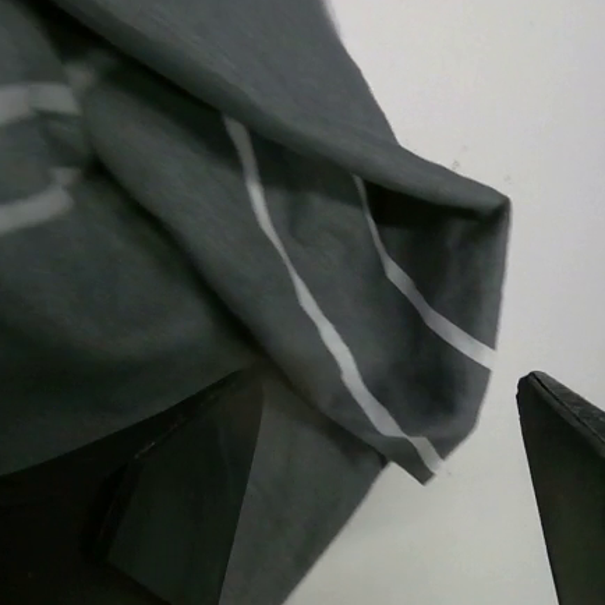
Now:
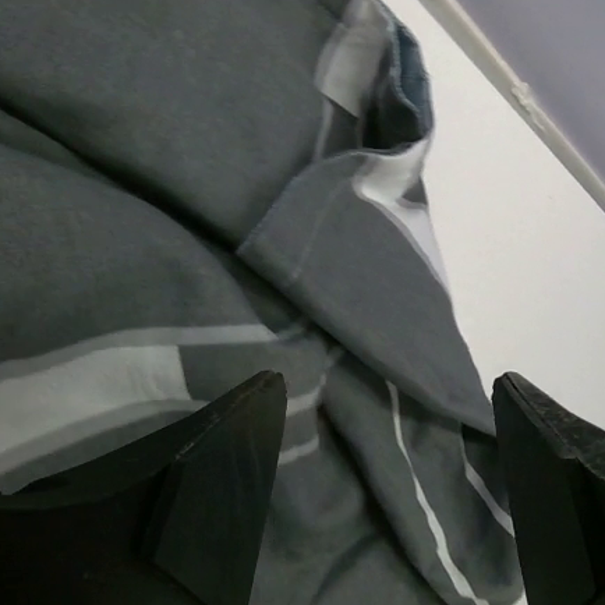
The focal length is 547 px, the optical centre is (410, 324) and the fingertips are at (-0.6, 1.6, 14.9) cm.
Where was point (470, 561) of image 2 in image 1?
[396, 389]
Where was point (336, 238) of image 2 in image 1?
out of view
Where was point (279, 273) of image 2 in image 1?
out of view
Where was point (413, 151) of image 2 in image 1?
out of view
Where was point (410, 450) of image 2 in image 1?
[287, 240]
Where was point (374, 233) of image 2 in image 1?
out of view
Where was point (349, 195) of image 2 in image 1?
out of view
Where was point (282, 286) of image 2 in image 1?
out of view
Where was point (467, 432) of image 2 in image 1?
[378, 206]
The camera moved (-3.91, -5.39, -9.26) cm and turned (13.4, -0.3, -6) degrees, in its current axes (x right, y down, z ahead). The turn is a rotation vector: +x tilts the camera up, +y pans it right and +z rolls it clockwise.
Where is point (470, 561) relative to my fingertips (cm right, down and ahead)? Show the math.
Same point in image 1: (396, 389)
Lens distortion: small
Without the rotation = (396, 389) rotated by (-13.4, 0.3, 6) degrees = (384, 523)
Parallax in x = 384 - 470 = -86 px
Pixels from centre = 384 - 410 = -26 px
Depth = (focal length * move right - pixels from centre * move ahead) / parallax = (547 * (-3.91) - (-26) * (-9.26)) / (-86) = (-2138.77 - 240.76) / (-86) = -2379.53 / (-86) = 27.7 cm
Right of the camera = (x - centre x) * depth / focal length = (470 - 410) * 27.7 / 547 = 3.0 cm
Down from the camera = (y - centre y) * depth / focal length = (561 - 324) * 27.7 / 547 = 12.0 cm
Offset = (right, down, depth) - fingertips = (3.0, 12.0, 27.7) - (-0.6, 1.6, 14.9) = (3.6, 10.4, 12.8) cm
Would closing now pinch that exact spot? no
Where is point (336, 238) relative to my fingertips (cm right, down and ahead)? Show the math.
Same point in image 1: out of view, so can't triangulate
Depth by eye: about 22.1 cm
Right of the camera = (x - centre x) * depth / focal length = (336 - 410) * 22.1 / 547 = -3.0 cm
Down from the camera = (y - centre y) * depth / focal length = (238 - 324) * 22.1 / 547 = -3.5 cm
Offset = (right, down, depth) - fingertips = (-3.0, -3.5, 22.1) - (-0.6, 1.6, 14.9) = (-2.4, -5.1, 7.2) cm
Would closing now pinch that exact spot? no
